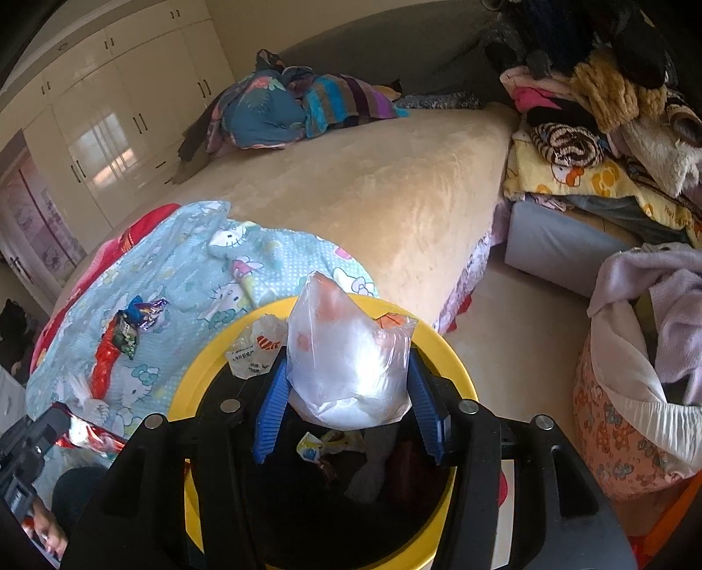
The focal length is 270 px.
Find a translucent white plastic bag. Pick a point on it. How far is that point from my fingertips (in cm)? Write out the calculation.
Where the fingertips would meet: at (351, 361), depth ~ 12.9 cm
Translucent white plastic bag: at (347, 365), depth ~ 9.4 cm
Ahead = object depth - fingertip depth = 9.4 - 12.9 = -3.5 cm
Right of the fingertips ~ -0.2 cm
Down from the fingertips ~ -0.9 cm
Distance = sqrt(ahead**2 + right**2 + down**2) = sqrt((-3.5)**2 + (-0.2)**2 + (-0.9)**2) = 3.6 cm
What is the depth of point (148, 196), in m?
2.134
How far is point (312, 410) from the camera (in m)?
0.101
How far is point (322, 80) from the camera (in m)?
0.951
